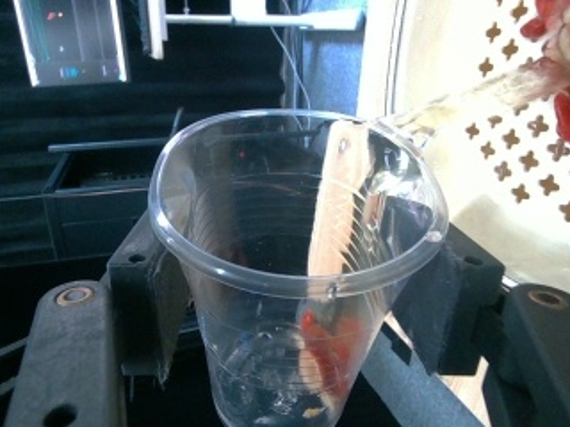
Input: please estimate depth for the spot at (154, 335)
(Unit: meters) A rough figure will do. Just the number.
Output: 0.08
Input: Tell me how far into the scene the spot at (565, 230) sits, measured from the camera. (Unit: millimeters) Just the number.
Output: 138
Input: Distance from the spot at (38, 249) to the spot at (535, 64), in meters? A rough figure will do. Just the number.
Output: 2.27
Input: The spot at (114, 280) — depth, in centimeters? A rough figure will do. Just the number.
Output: 7
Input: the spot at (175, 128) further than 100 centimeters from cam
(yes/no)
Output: Yes
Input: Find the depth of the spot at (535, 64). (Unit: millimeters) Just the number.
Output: 133
